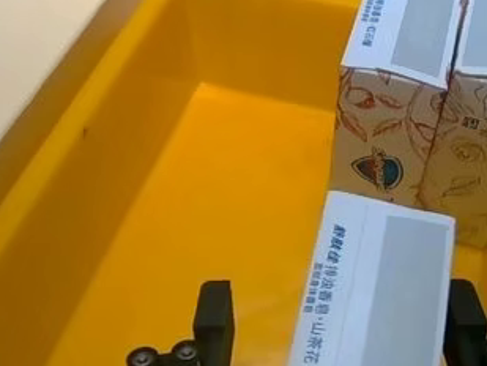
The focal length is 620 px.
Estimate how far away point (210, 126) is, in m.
0.31
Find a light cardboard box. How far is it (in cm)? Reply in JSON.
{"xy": [366, 349], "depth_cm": 14.2}
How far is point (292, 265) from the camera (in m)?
0.27
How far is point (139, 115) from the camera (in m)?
0.27
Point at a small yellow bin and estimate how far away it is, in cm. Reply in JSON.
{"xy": [180, 172], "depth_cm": 29.7}
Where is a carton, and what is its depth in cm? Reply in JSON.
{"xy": [401, 46], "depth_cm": 20.4}
